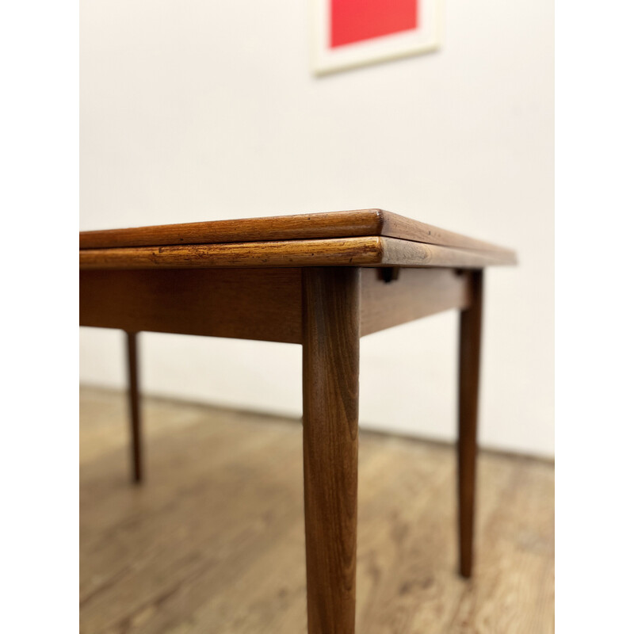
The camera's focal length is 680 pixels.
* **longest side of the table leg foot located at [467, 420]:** 78 cm
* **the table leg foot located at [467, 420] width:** 5 cm
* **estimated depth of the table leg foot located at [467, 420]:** 173 cm
